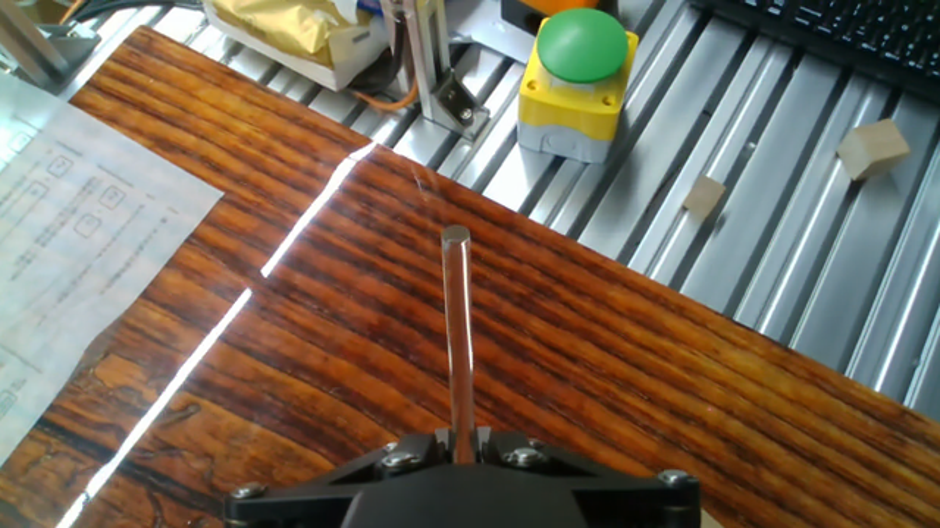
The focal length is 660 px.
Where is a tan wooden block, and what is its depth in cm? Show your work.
Location: (873, 151)
Edges: (861, 126), (884, 172)
Apparent size = √((884 - 861)² + (172 - 126)²) = 51 px
True size ≈ 3.7 cm
Depth = focal length × true size / apparent size = 660 × 3.7 / 51 = 47.9 cm
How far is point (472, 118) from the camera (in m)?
0.505
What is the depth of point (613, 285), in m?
0.458
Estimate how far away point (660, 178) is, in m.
0.491
